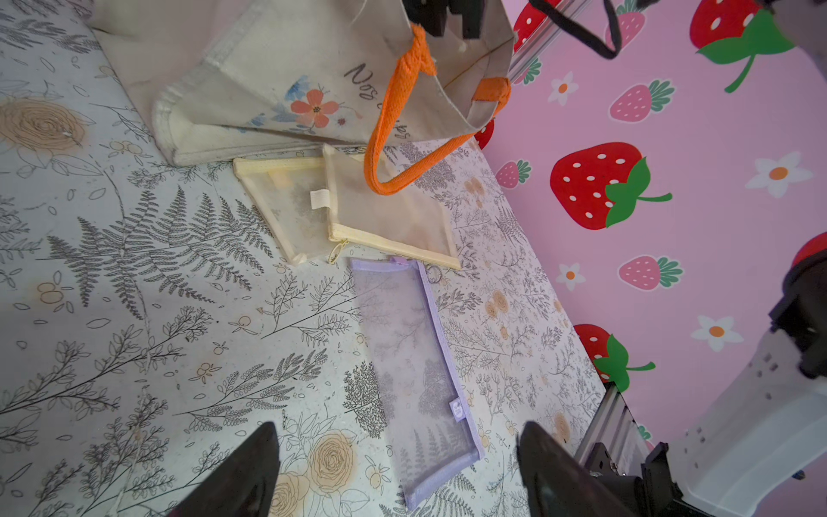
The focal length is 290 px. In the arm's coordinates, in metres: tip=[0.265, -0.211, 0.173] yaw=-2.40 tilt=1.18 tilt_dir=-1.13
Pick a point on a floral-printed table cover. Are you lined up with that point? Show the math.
Floral-printed table cover: at (134, 313)
Where the gripper would land if lowered straight down: (267, 462)
Gap right in the picture ≈ -0.108 m
Gap up in the picture ≈ 0.077 m
Picture right, in the arm's axes = (cos(yaw), sin(yaw)) = (cos(-2.40), sin(-2.40)) = (-0.737, -0.675)
Picture up, in the arm's axes = (-sin(yaw), cos(yaw)) = (0.675, -0.737)
Move = gap right × picture right + gap up × picture up = -0.108 × (-0.737, -0.675) + 0.077 × (0.675, -0.737) = (0.132, 0.016) m
New position = tip + move = (0.265, -0.211) + (0.132, 0.016) = (0.397, -0.195) m
Distance to move = √(0.132² + 0.016²) = 0.133 m
Lined up (within 0.02 m)? 0.133 ≥ 0.02, so no
